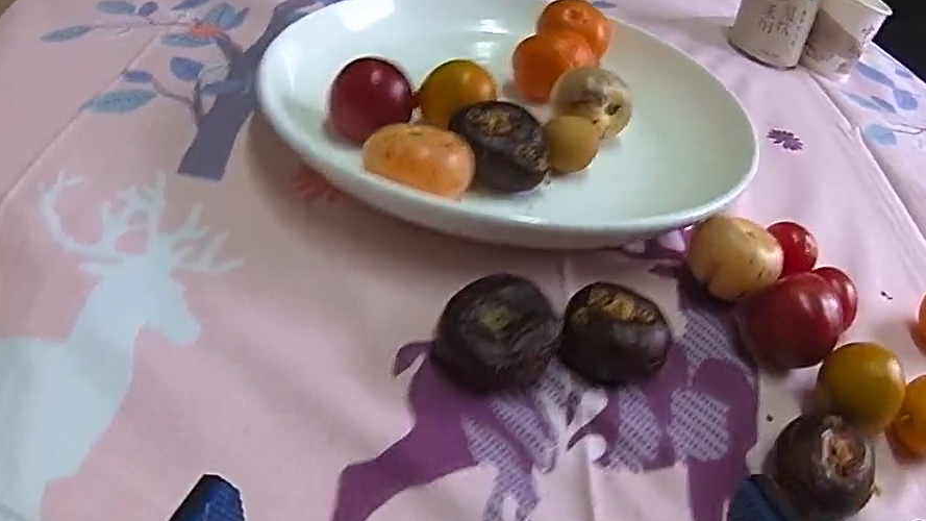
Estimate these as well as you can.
Prompt: How far should the jaws open to grab the dark brown fruit near (617, 336)? No need to be exact. Spell it out.
Response: Thirty-eight millimetres

Prompt: From this vantage point, how far off is the dark brown fruit near (617, 336)? No need to be exact. Spell it out.
Response: Two hundred seventeen millimetres

Prompt: camera to the paper cup distance pls
No need to be exact. Spell it out.
Response: Four hundred forty millimetres

